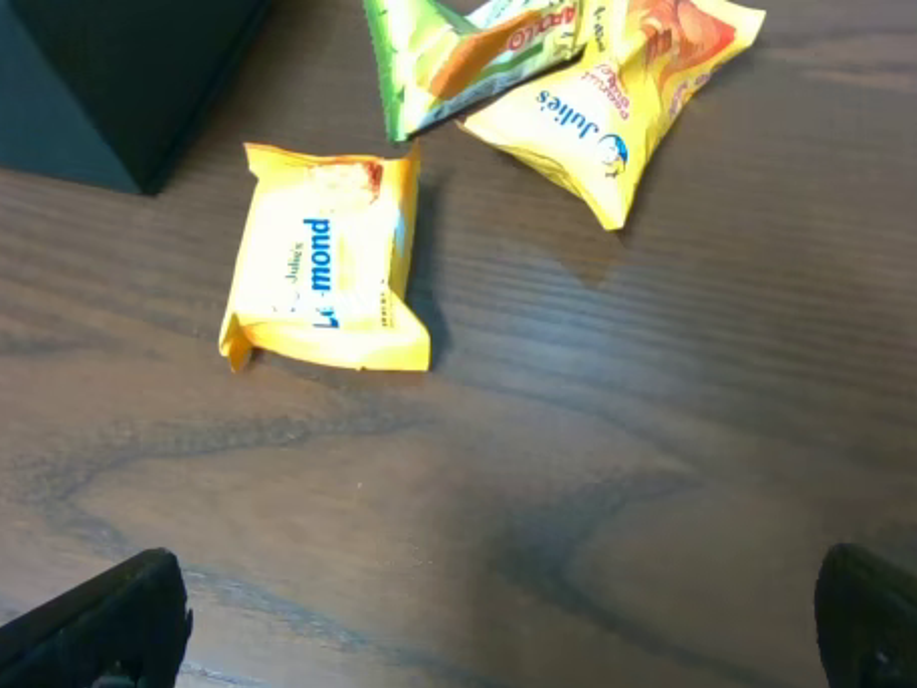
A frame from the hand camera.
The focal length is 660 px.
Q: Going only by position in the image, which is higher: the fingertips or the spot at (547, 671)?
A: In the image, the fingertips appear higher than the spot at (547, 671).
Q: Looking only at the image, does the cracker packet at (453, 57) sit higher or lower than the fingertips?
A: The cracker packet at (453, 57) is higher in the image.
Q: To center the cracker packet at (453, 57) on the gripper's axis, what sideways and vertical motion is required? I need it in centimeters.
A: You'd move 1.4 cm left and 7.3 cm up.
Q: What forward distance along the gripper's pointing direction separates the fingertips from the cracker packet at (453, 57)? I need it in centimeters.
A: Around 17.9 cm to go.
